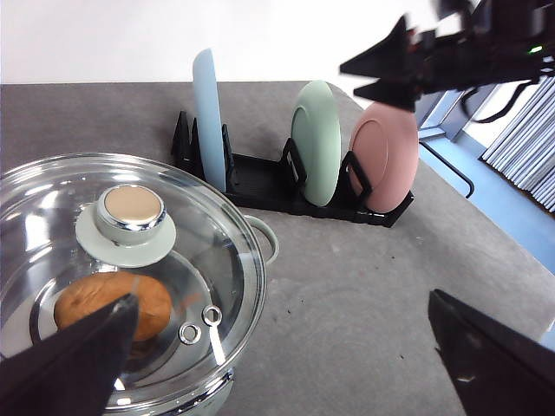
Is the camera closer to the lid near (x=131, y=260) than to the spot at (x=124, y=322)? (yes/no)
No
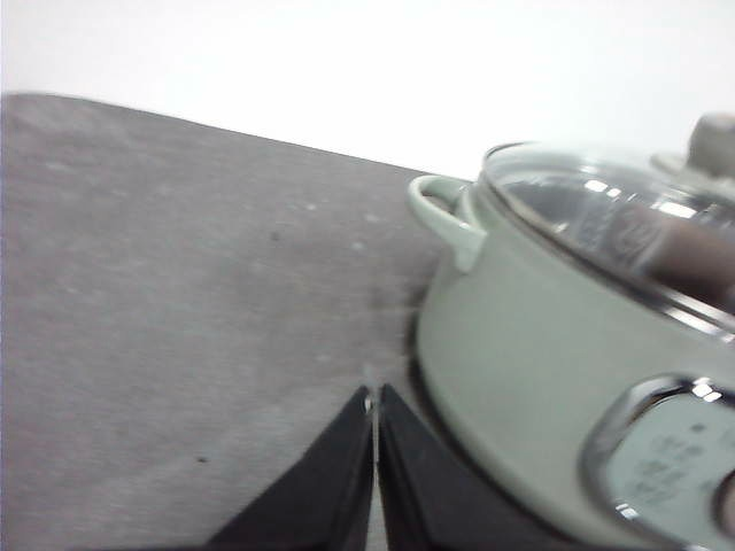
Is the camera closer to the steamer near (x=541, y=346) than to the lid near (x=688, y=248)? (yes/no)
Yes
